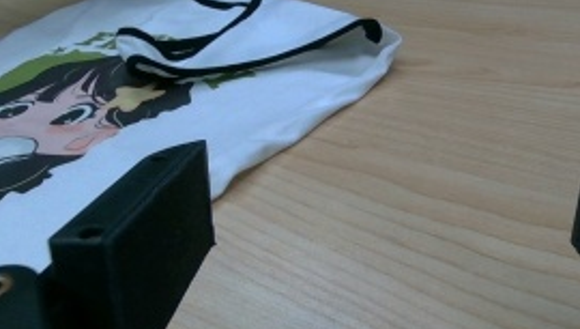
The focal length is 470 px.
The surface at [450, 310] and the surface at [316, 164] sit about 9 centimeters from each other.
Of the pair the surface at [316, 164] and the surface at [224, 33], the one farther out is the surface at [224, 33].
The camera is separated from the surface at [293, 177] by 21 centimeters.
From the camera's viewpoint, the closer of the surface at [450, 310] and the surface at [149, 231] is the surface at [149, 231].
From the surface at [224, 33] to the surface at [149, 231] it is 28 centimeters.
